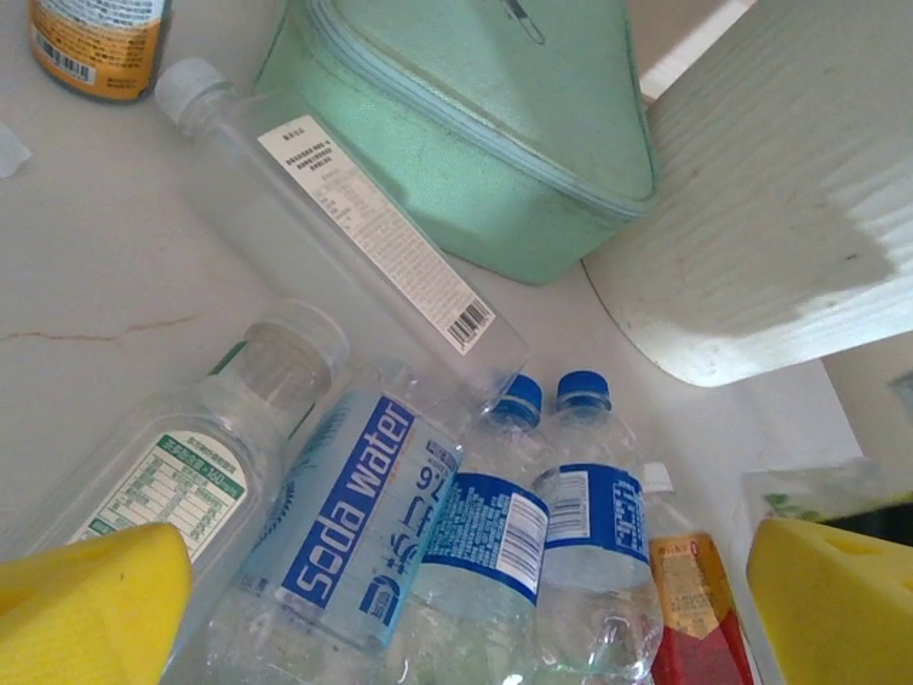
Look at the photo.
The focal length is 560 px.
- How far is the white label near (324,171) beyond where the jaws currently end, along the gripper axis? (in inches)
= 7.0
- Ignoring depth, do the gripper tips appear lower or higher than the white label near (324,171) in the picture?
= lower
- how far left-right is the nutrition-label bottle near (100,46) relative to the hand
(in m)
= 0.151 left
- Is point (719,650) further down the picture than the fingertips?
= yes
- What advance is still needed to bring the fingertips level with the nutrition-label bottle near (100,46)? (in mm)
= 191
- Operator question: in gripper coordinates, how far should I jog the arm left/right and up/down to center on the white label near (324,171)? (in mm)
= 60 left, then 33 up
